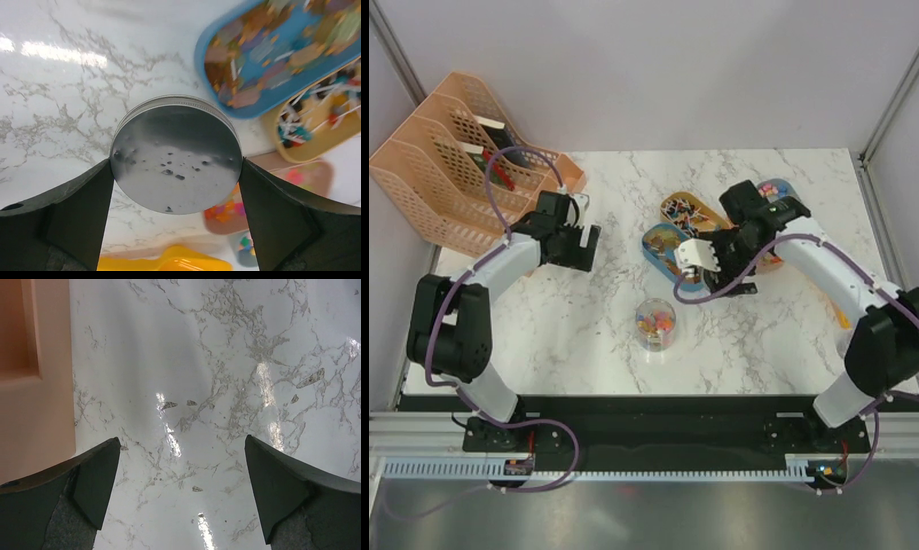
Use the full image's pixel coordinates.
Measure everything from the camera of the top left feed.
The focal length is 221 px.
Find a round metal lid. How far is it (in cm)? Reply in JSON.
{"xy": [176, 152], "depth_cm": 13.1}
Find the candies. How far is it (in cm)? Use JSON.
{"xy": [265, 50], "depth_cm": 23.9}
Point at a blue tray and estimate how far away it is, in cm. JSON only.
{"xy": [201, 56], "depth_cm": 20.0}
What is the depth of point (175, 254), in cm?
34.7
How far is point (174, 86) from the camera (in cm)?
24.9
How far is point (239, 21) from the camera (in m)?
0.21
